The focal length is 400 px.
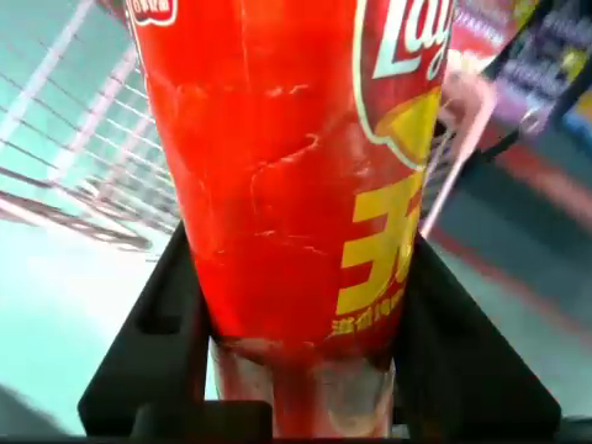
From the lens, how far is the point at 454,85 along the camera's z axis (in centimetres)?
42.6

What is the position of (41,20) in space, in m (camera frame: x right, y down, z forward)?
(-0.670, -0.532, 1.009)

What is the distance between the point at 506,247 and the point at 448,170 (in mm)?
767

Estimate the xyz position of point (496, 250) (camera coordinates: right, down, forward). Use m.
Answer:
(0.507, 0.075, 1.065)

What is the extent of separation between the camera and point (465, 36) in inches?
24.19

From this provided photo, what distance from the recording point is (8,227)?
0.976 metres

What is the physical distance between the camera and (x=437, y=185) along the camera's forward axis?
415mm

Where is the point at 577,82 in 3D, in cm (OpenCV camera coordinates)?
(43.0, -21.5, 65.4)

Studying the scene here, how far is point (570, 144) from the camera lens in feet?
2.128

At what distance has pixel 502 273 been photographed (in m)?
1.071

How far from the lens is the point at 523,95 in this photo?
0.633m

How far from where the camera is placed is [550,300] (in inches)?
42.94

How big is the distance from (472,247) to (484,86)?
0.722 meters

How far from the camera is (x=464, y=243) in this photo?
3.456ft
